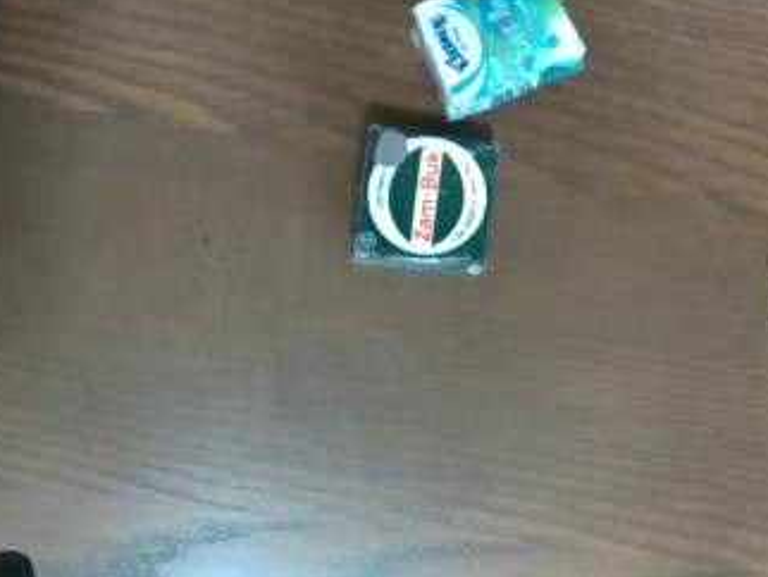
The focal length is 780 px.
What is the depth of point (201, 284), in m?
0.372
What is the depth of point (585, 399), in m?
0.386
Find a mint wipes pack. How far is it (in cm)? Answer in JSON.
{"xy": [494, 36], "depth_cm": 35.7}
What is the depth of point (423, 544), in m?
0.374
